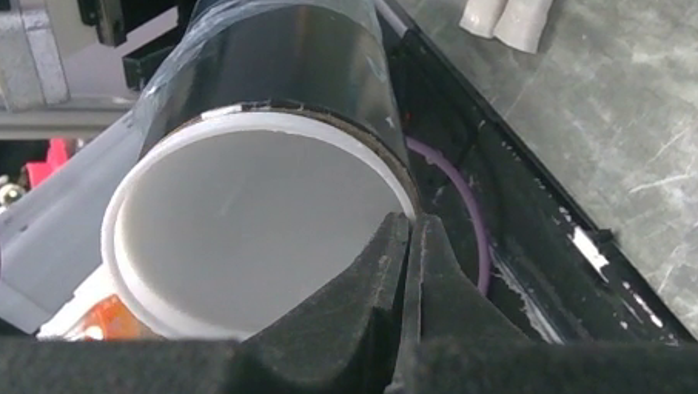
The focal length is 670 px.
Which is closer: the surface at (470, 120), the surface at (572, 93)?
surface at (572, 93)
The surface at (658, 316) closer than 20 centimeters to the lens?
No.
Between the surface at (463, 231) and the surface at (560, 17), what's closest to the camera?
surface at (560, 17)
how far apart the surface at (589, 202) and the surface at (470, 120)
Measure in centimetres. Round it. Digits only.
11
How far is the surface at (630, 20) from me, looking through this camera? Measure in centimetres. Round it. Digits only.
36
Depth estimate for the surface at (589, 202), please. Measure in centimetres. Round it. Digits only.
39
